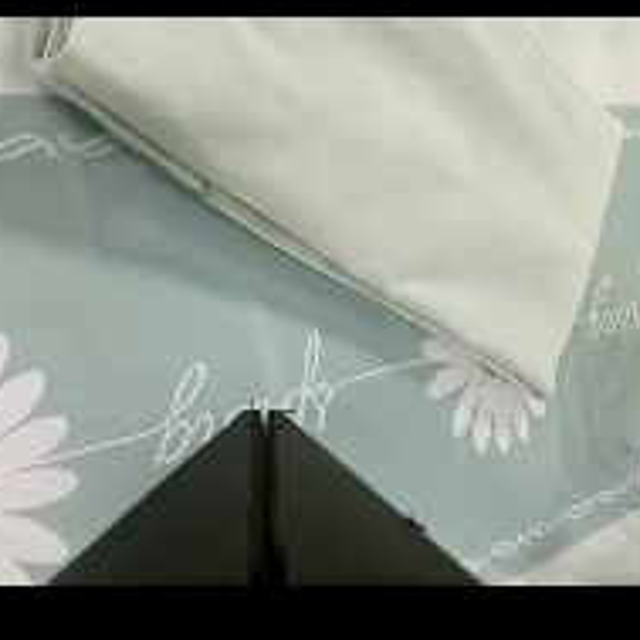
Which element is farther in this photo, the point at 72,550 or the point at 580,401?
the point at 580,401

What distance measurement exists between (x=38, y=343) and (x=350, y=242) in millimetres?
162

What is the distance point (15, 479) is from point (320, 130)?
20.8 centimetres

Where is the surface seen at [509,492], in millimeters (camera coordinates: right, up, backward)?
(105, -96, -461)

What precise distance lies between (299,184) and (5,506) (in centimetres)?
18.8

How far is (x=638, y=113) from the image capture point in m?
0.571

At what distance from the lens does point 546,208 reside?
0.493 meters

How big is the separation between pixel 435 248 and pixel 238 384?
0.469 ft

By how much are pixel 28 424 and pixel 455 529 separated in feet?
0.778

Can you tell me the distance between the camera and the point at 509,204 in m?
0.471

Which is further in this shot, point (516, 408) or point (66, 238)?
point (516, 408)

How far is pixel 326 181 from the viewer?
0.386 meters

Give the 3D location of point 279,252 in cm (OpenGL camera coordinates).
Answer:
(-1.8, 3.1, -36.6)

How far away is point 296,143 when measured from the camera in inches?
14.77

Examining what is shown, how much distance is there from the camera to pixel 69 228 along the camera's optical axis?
30.2 cm

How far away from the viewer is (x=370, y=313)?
400 millimetres

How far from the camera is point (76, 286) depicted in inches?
11.89

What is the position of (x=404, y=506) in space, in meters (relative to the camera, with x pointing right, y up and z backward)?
(0.042, -0.093, -0.408)

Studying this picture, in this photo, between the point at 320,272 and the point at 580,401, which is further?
the point at 580,401

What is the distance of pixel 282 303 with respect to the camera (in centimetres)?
36.5

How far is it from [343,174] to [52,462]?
0.632 ft
